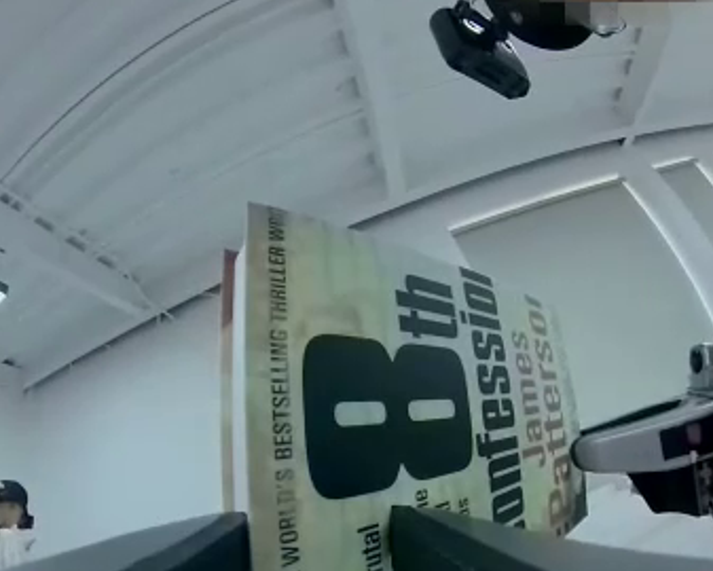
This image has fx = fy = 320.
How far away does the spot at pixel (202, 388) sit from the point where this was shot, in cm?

The depth is 183.8 centimetres.

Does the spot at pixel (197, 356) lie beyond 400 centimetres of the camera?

no

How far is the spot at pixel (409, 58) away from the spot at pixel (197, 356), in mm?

It's about 2125 millimetres.

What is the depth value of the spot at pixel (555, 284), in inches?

It's about 72.5 inches away.

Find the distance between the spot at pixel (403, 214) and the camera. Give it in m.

The camera is 2.145 metres from the spot at pixel (403, 214).

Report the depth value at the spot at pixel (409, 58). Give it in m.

It's about 1.435 metres away.

